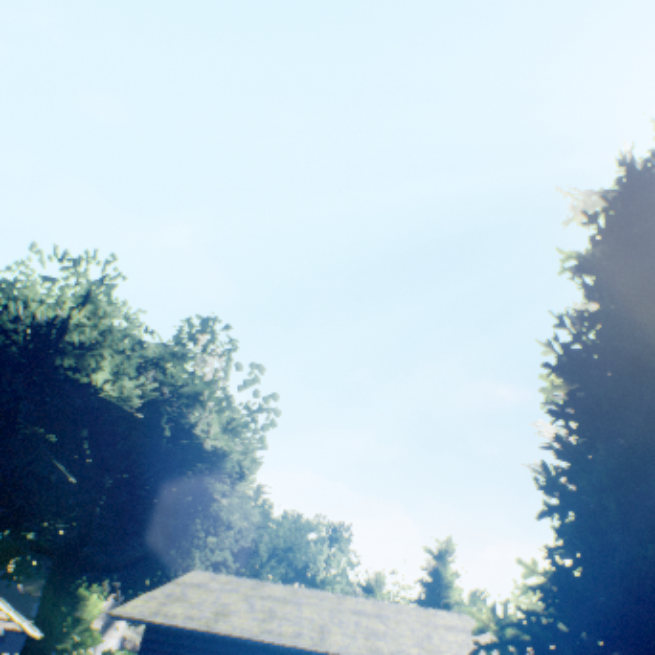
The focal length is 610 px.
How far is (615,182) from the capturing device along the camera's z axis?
18514mm

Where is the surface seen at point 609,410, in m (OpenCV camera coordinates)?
(6.57, 2.00, 13.88)

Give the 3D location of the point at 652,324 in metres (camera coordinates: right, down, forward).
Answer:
(7.38, 0.03, 13.88)

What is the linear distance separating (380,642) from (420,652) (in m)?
1.15

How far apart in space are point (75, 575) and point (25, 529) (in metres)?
4.50

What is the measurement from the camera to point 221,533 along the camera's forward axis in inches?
1214

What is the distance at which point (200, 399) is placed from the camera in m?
33.9

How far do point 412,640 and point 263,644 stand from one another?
4518mm

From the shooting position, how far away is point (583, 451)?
600 inches

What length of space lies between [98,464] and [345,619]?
1811 centimetres

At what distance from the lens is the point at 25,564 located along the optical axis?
36073 millimetres

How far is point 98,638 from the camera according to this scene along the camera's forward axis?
6150cm

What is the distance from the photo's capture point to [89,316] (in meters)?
30.9

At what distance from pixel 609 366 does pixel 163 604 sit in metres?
13.8

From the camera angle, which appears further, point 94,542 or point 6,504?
point 94,542

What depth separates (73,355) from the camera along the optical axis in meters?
28.7

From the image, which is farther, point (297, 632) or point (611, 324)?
point (297, 632)

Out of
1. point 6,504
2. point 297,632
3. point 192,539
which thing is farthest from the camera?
point 192,539

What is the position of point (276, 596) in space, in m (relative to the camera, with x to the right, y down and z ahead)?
(-1.72, 9.15, 19.49)

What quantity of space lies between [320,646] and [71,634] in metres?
57.9

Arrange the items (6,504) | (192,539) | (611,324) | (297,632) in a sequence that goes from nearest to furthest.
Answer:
(611,324) → (297,632) → (6,504) → (192,539)

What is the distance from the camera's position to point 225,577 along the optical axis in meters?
21.4

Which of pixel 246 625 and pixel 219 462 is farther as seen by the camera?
pixel 219 462
